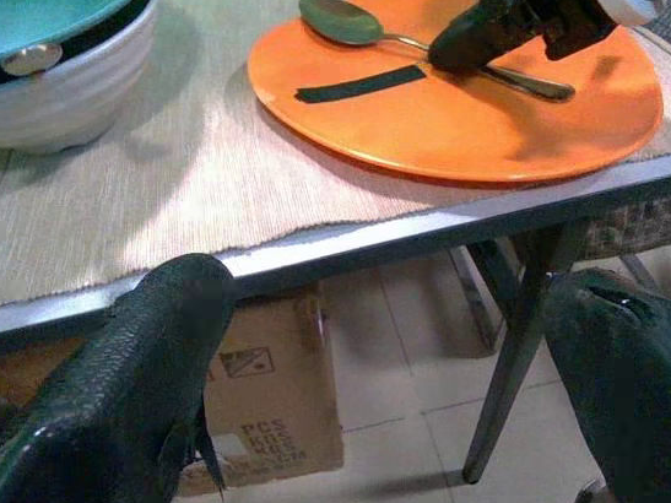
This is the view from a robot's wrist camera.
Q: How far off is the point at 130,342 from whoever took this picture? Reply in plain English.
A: It's roughly 0.066 meters from the lens.
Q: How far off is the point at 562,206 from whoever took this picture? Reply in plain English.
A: It's roughly 0.234 meters from the lens.
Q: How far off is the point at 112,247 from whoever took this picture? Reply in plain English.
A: It's roughly 0.232 meters from the lens.
